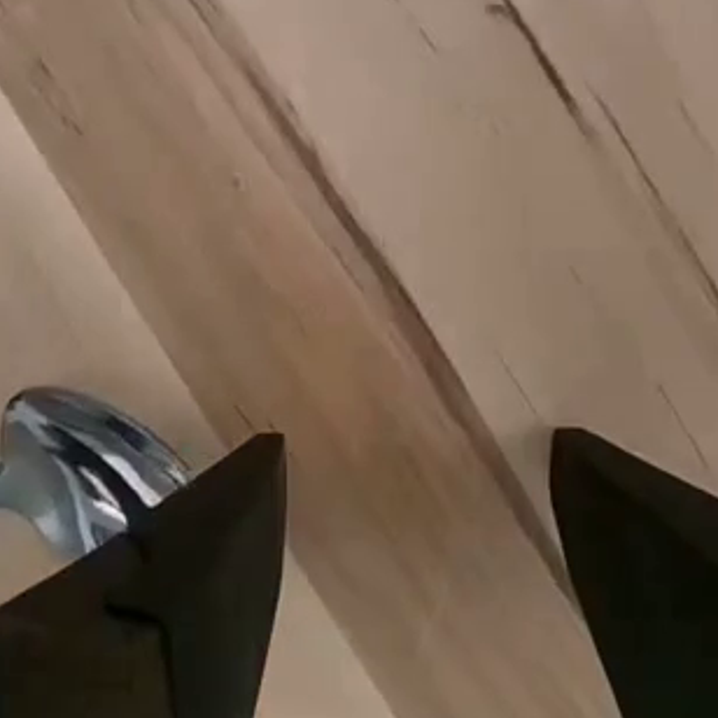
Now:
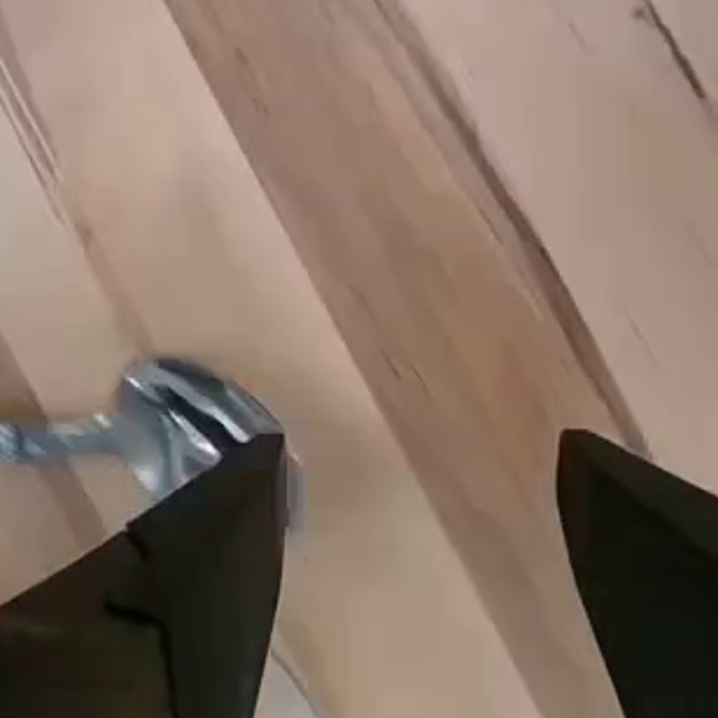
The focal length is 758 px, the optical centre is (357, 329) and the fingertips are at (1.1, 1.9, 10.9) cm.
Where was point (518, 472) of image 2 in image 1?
[394, 531]
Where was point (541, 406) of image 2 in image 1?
[414, 461]
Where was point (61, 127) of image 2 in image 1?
out of view
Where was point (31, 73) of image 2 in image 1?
out of view
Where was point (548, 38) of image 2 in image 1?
[393, 40]
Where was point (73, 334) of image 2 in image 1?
out of view
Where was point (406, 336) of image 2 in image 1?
[260, 388]
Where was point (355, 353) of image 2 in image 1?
[206, 408]
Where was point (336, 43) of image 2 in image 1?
[152, 52]
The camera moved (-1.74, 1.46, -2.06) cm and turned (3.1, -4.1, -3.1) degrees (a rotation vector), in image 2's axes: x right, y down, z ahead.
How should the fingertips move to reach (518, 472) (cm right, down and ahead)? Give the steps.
In image 1: (394, 531)
Lens distortion: small
Corrected for the turn = (394, 531) rotated by (-3.1, 4.1, 3.1) degrees = (437, 580)
Disparity in y = 580 − 472 = 108 px
Pixels from centre = 580 − 329 = 251 px
Depth = (focal length × move down − pixels from centre × move ahead) ÷ disparity = (758 × 1.46 − 251 × (-2.06)) ÷ 108 = (1106.68 − (-517.06)) ÷ 108 = 1623.74 ÷ 108 = 15.0 cm
Right of the camera = (x − centre x) × depth ÷ focal length = (518 − 357) × 15.0 ÷ 758 = 3.2 cm
Down from the camera = (y − centre y) × depth ÷ focal length = (472 − 329) × 15.0 ÷ 758 = 2.8 cm
Offset = (right, down, depth) − fingertips = (3.2, 2.8, 15.0) − (1.1, 1.9, 10.9) = (2.1, 0.9, 4.1) cm
Between the fingers? no
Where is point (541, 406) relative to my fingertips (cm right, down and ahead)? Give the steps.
In image 1: (414, 461)
Lens distortion: small
Corrected for the turn = (414, 461) rotated by (-3.1, 4.1, 3.1) degrees = (461, 509)
Disparity in y = 509 − 406 = 103 px
Pixels from centre = 509 − 329 = 180 px
Depth = (focal length × move down − pixels from centre × move ahead) ÷ disparity = (758 × 1.46 − 180 × (-2.06)) ÷ 103 = (1106.68 − (-370.8)) ÷ 103 = 1477.48 ÷ 103 = 14.3 cm
Right of the camera = (x − centre x) × depth ÷ focal length = (541 − 357) × 14.3 ÷ 758 = 3.5 cm
Down from the camera = (y − centre y) × depth ÷ focal length = (406 − 329) × 14.3 ÷ 758 = 1.5 cm
Offset = (right, down, depth) − fingertips = (3.5, 1.5, 14.3) − (1.1, 1.9, 10.9) = (2.4, -0.4, 3.4) cm
Between the fingers? no
